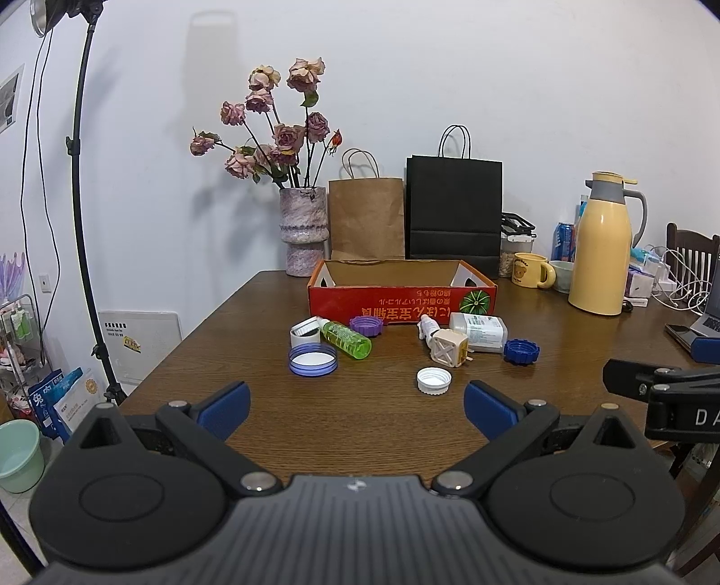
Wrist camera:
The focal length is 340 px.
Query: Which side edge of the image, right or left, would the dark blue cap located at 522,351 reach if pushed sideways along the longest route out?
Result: left
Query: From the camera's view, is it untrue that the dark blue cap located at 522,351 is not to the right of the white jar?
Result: yes
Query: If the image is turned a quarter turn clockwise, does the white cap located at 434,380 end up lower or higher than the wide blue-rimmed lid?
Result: lower
